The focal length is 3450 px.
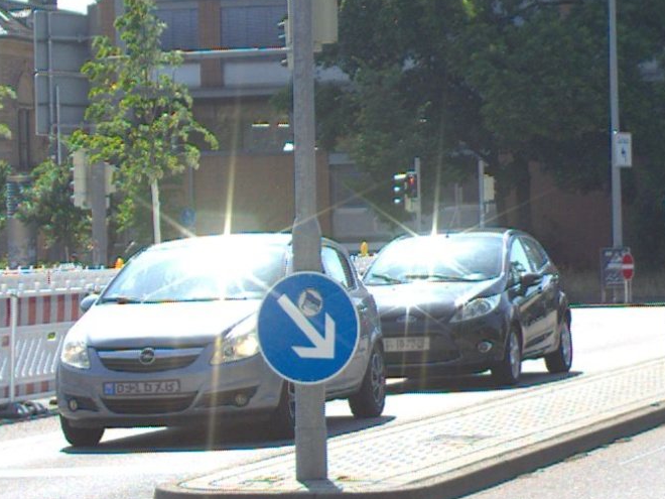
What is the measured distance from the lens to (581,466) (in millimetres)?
21110

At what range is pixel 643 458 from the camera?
21673 mm

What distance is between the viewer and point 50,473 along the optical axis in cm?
2178

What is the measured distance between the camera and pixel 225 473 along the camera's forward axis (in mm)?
21059

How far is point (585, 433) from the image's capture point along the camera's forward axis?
22.2 meters

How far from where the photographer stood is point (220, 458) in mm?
22340

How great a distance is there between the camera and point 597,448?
71.1 feet
